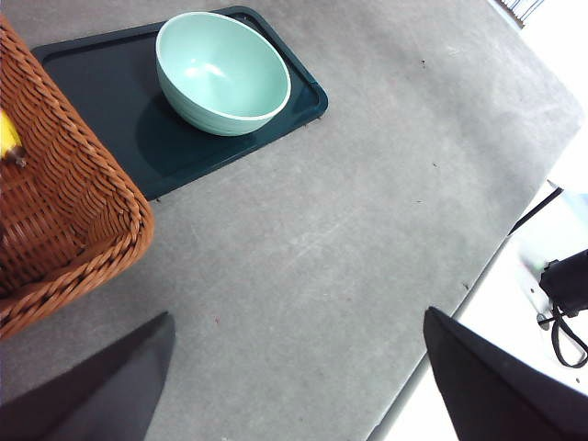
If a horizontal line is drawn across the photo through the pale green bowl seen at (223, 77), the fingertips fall below it.
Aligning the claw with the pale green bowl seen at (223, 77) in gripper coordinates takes 8.0 cm left and 5.9 cm up.
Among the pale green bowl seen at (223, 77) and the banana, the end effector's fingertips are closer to the banana.
